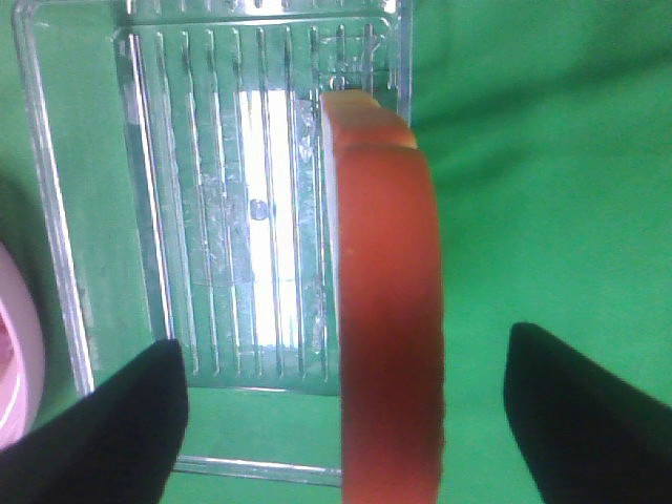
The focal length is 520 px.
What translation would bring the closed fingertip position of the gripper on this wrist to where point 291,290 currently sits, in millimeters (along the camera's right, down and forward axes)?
(-21, -4, 129)

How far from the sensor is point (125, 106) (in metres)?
0.235

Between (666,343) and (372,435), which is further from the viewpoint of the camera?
(666,343)

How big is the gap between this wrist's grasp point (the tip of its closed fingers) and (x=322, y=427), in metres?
0.165

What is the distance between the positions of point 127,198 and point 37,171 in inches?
1.79

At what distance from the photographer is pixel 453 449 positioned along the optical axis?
26.3cm

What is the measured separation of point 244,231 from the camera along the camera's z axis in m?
0.244

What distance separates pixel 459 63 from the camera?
0.211 m

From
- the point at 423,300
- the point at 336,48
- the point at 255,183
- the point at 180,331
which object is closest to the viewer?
the point at 423,300

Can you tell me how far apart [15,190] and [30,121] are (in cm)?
3.6

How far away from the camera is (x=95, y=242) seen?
0.842 feet

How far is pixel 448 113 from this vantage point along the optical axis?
0.711ft

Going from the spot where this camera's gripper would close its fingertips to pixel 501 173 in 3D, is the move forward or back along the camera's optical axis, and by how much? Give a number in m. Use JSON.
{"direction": "forward", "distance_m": 0.100}

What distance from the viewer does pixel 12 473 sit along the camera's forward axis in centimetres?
6.9

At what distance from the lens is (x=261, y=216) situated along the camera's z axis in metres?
0.241

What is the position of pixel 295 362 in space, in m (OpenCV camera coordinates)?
(-0.020, 0.064, 0.260)

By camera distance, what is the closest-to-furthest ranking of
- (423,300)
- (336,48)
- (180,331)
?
(423,300), (336,48), (180,331)

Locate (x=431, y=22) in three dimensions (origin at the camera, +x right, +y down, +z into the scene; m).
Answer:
(0.037, -0.083, 0.208)

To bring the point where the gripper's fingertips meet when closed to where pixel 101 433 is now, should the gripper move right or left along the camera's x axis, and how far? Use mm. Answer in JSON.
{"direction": "left", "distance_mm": 36}

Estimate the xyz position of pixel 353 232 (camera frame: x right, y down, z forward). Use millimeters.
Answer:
(3, 0, 95)

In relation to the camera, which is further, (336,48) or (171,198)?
(171,198)

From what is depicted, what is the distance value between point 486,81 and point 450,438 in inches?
6.69

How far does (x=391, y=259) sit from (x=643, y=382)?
20.4cm

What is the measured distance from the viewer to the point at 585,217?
0.726 ft

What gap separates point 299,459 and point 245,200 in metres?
0.141

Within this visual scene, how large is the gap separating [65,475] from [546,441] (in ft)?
0.269
